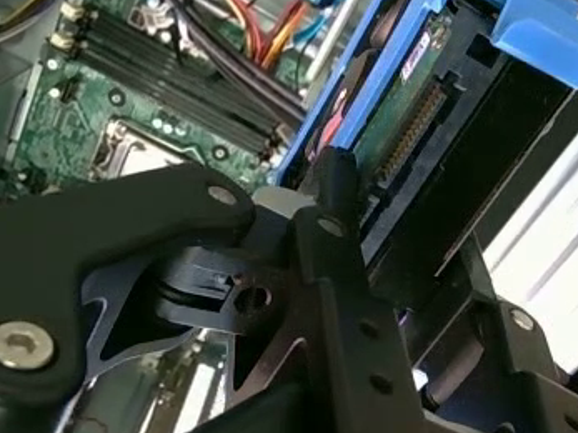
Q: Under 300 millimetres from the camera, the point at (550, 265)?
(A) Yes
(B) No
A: (B)
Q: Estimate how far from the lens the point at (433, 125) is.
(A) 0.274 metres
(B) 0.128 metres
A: (B)
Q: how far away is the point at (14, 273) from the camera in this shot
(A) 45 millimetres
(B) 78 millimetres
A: (B)
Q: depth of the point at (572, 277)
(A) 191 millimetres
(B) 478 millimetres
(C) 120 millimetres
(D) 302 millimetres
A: (B)
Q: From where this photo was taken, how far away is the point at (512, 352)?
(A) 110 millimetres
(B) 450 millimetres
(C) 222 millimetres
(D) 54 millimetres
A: (A)
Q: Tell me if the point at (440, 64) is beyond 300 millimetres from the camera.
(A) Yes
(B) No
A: (B)
